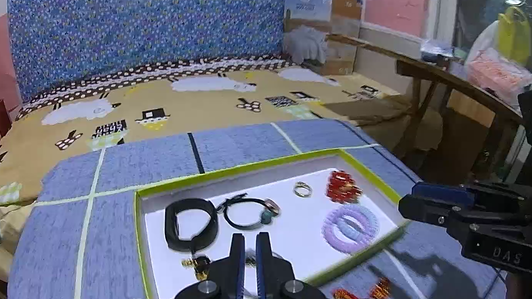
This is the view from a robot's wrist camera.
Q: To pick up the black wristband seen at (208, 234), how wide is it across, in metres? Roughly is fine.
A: About 0.05 metres
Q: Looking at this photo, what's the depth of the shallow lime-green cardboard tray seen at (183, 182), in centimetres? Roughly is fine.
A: About 25 centimetres
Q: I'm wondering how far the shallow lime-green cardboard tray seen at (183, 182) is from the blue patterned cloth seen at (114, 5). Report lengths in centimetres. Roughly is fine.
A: About 124 centimetres
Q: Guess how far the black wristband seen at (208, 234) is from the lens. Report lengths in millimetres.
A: About 214 millimetres
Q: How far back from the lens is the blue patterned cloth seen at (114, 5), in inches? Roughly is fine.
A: About 32 inches
